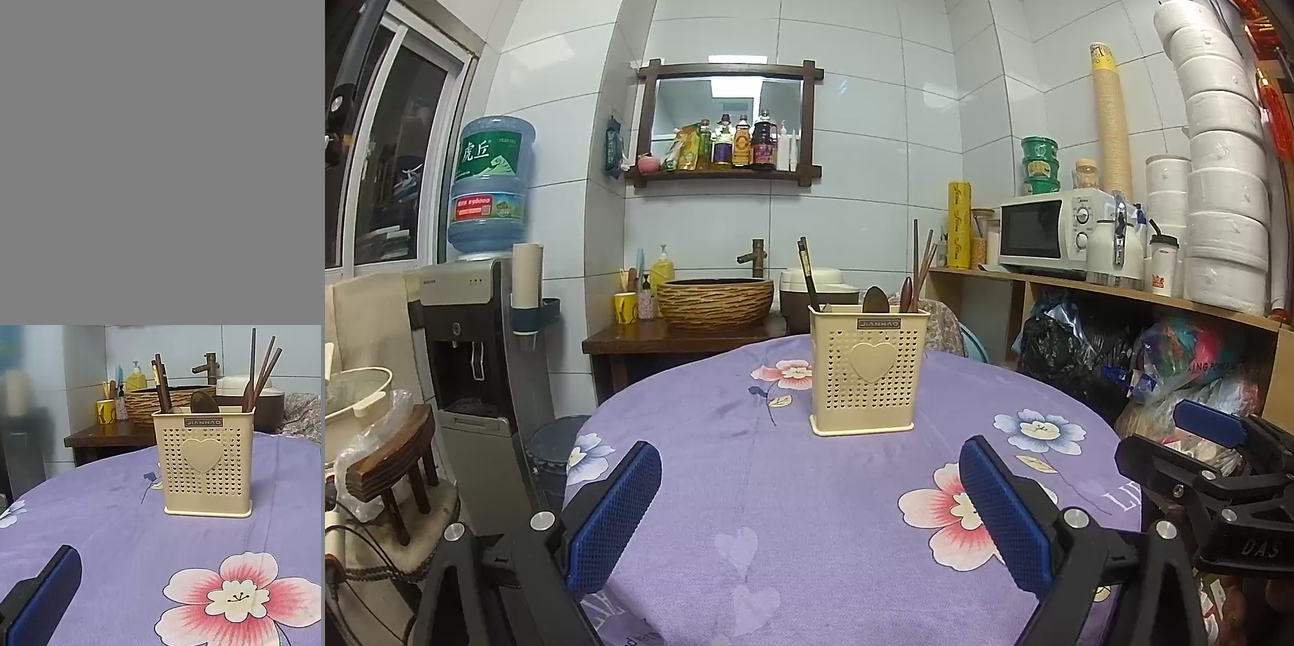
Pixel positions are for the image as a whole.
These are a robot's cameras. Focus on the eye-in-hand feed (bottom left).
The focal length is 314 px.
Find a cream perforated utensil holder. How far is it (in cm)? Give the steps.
Pixel: (208, 462)
Edge pixels: (159, 462), (250, 462)
Size in pixels = 250 - 159 = 91 px
Real size ≈ 13.0 cm
Depth = focal length · real size / size in pixels = 314 · 13.0 / 91 = 44.9 cm
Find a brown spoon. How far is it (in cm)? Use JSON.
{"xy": [204, 402], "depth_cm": 41.8}
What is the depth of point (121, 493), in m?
0.552
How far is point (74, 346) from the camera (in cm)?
115.9
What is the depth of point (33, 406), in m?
1.051
